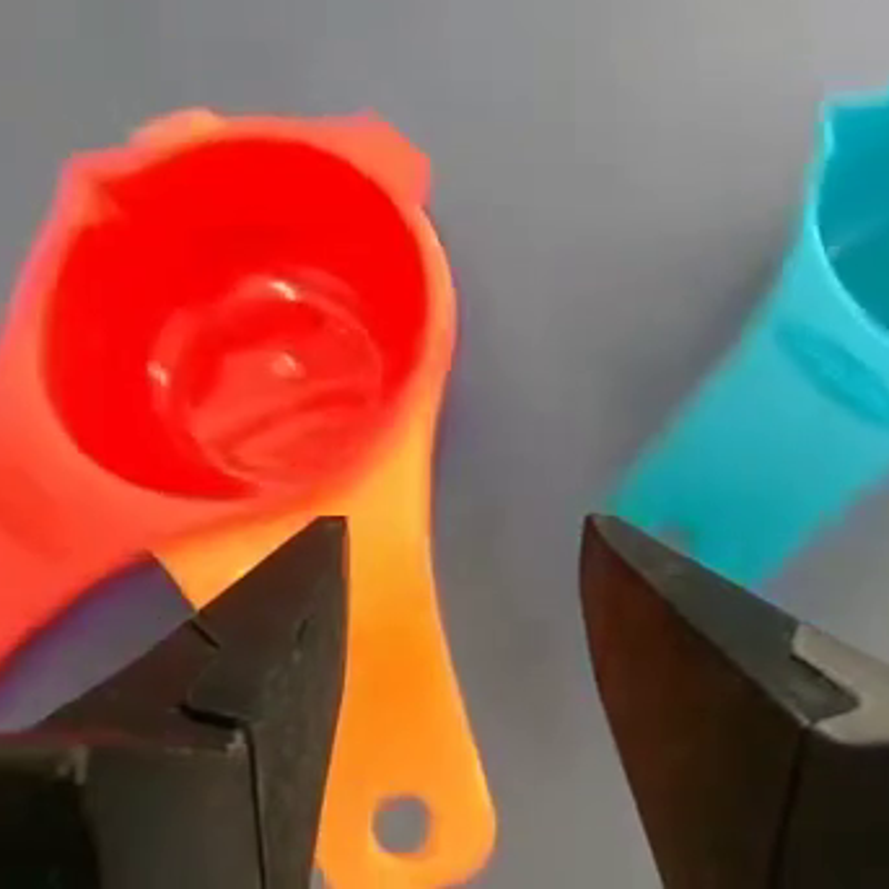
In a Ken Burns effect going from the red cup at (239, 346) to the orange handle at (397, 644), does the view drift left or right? Right.
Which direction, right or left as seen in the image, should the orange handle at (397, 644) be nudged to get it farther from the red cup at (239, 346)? Right.
